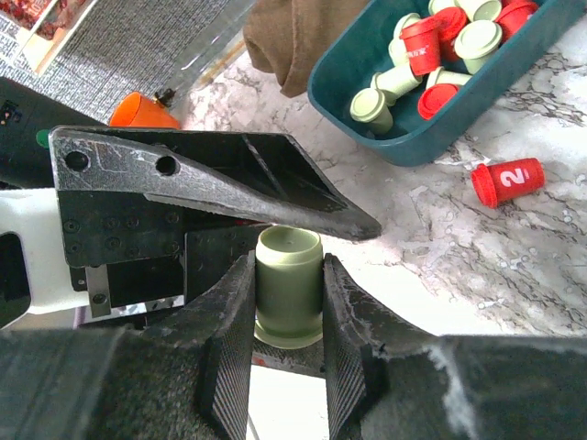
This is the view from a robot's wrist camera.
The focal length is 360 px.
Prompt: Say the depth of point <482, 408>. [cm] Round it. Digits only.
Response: 3

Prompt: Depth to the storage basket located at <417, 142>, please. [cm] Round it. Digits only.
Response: 29

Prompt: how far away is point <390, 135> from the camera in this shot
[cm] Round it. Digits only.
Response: 37

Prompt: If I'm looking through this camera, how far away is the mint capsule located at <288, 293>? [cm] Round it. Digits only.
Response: 13

